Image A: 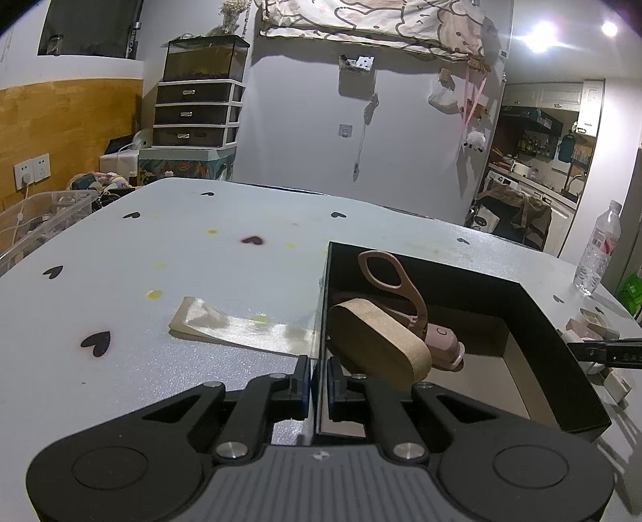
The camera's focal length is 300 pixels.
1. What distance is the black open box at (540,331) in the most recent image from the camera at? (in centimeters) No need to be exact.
I'd say 21 cm.
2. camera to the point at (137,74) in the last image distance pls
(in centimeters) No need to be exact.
95 cm from the camera.
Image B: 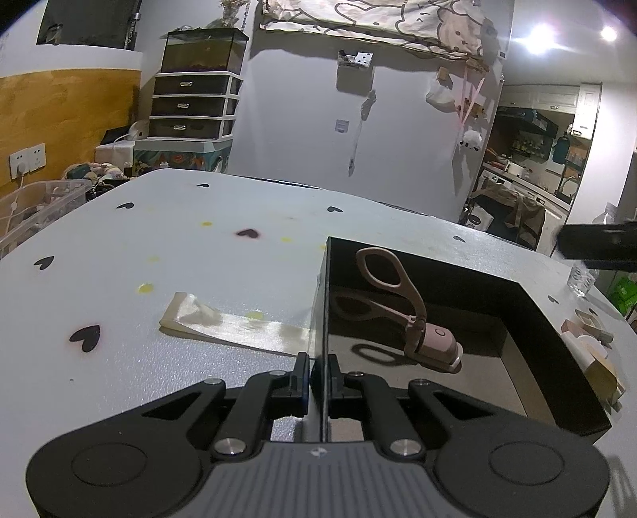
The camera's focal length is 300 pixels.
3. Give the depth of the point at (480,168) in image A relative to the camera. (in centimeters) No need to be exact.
That's 118 cm.
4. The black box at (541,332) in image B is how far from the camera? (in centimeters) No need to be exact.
21 cm from the camera.
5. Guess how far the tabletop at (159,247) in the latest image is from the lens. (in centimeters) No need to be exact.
Estimated at 31 cm.
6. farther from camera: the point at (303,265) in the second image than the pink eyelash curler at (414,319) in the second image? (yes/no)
Yes.
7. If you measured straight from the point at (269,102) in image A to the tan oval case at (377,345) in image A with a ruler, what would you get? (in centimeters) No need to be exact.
Approximately 129 cm.
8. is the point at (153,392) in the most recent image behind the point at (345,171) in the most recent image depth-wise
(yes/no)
No.
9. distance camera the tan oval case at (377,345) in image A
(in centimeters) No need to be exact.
Around 20 cm.
